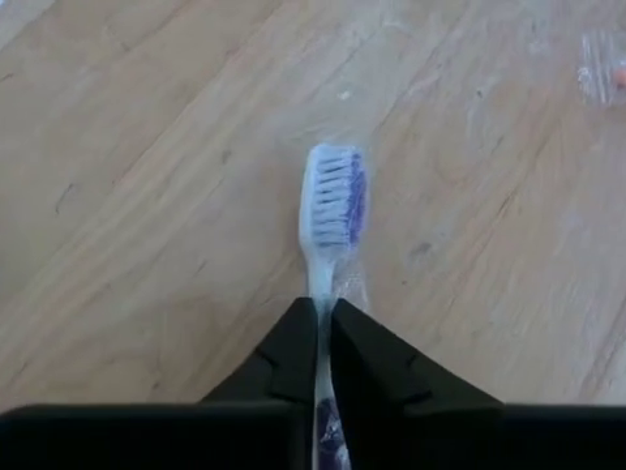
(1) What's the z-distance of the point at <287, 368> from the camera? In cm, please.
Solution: approx. 6.8 cm
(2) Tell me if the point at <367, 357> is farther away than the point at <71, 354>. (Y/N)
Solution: N
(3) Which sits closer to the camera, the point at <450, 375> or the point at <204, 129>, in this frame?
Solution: the point at <450, 375>
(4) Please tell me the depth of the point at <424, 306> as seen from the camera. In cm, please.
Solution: approx. 12.0 cm
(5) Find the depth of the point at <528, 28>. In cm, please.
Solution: approx. 14.7 cm
